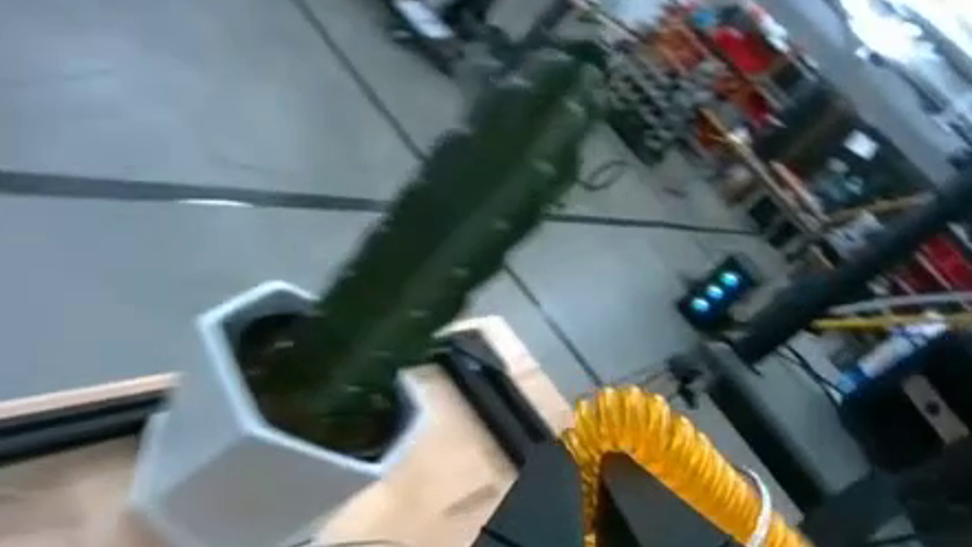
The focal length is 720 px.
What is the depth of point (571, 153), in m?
0.340
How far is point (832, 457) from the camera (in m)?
0.968
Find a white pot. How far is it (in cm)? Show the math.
Pixel: (236, 490)
Opposite edges: (185, 361), (333, 509)
Apparent size = √((333 - 185)² + (509 - 361)²) = 209 px
True size ≈ 11.4 cm
Distance from the camera = focal length × true size / apparent size = 720 × 11.4 / 209 = 39.3 cm
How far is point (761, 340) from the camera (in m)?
1.004
